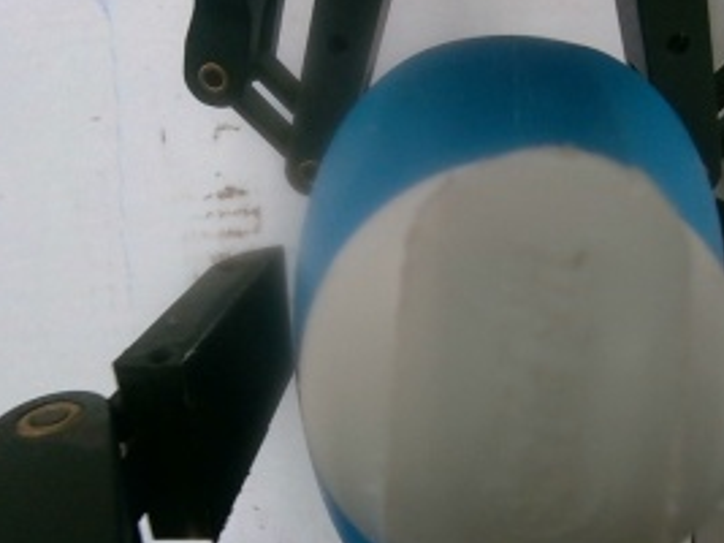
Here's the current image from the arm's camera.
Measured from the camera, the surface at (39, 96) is 33.7 centimeters away.
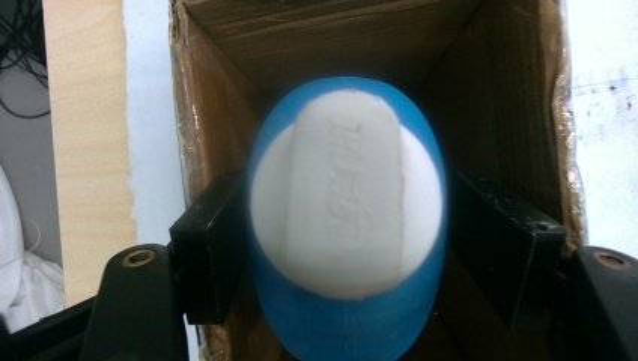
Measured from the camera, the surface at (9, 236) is 98.6 centimeters away.
